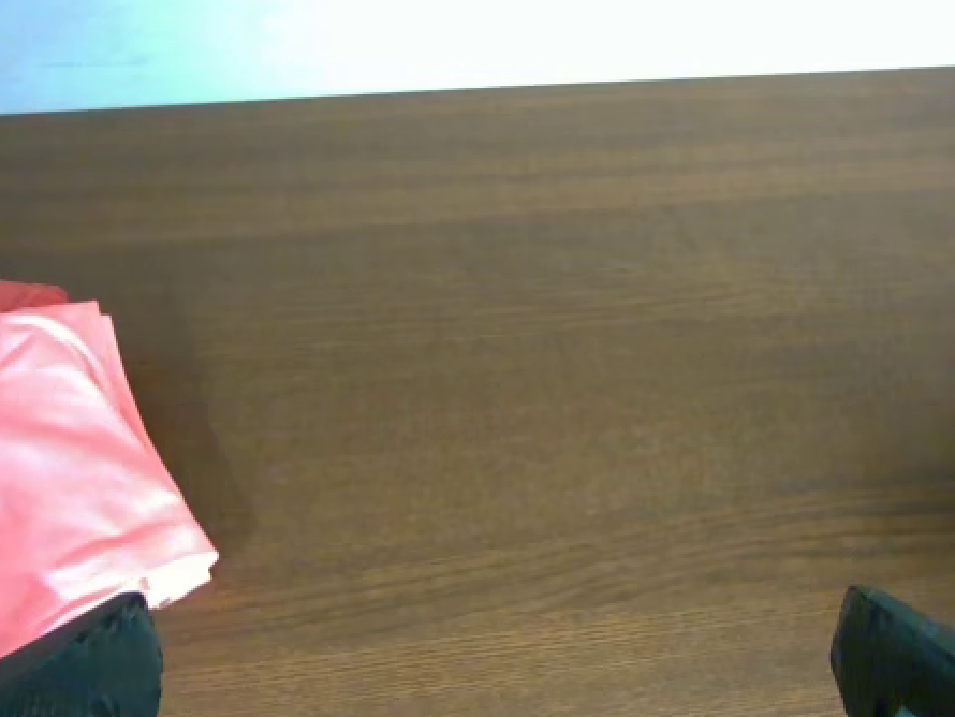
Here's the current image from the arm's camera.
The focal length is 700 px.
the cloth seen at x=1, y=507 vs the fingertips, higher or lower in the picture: Higher
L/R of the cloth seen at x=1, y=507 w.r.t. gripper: Left
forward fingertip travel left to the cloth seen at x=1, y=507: 0.170 m
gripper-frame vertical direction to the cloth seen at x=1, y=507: Down
